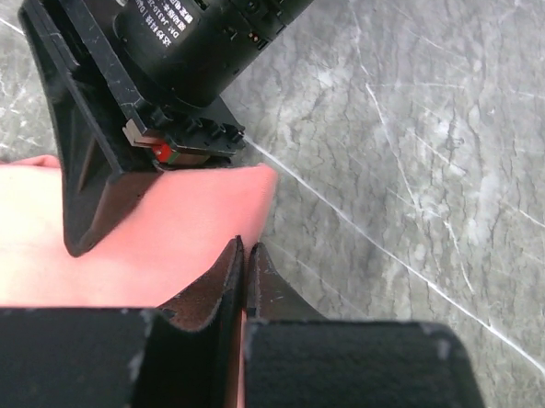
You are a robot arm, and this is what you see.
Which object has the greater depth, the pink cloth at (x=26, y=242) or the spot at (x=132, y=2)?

the pink cloth at (x=26, y=242)

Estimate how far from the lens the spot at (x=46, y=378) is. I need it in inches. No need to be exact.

about 1 in

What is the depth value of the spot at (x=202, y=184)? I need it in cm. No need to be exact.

about 18 cm

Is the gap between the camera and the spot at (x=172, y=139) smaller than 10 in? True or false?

true

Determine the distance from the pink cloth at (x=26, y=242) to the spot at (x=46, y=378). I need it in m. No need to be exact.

about 0.21 m

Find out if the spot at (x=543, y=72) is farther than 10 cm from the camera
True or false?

true

